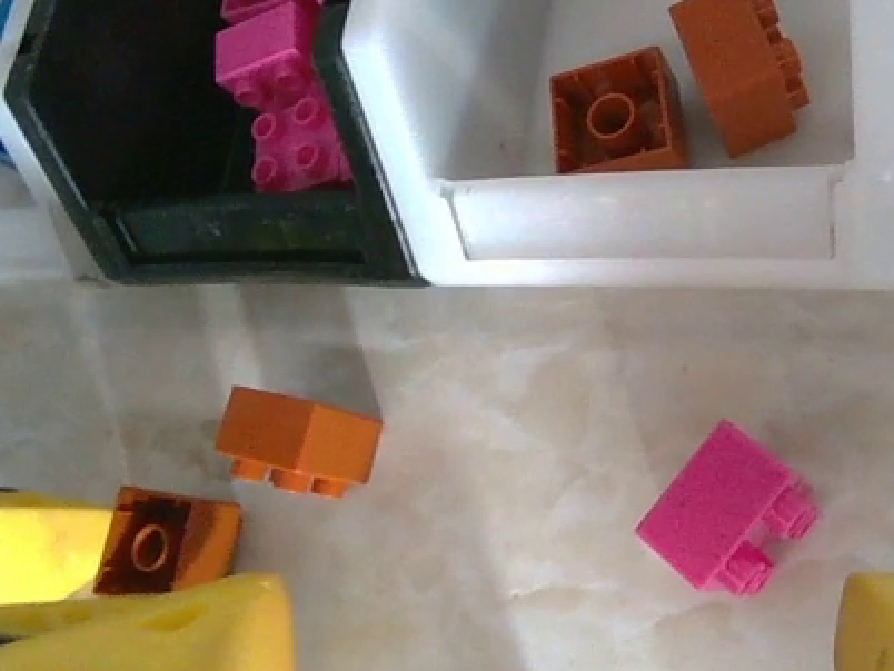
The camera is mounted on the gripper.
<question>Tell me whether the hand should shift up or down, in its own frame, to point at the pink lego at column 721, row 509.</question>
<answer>Down.</answer>
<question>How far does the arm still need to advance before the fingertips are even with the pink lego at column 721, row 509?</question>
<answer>About 0.076 m.</answer>
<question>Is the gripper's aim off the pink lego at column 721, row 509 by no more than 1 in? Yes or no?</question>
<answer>no</answer>
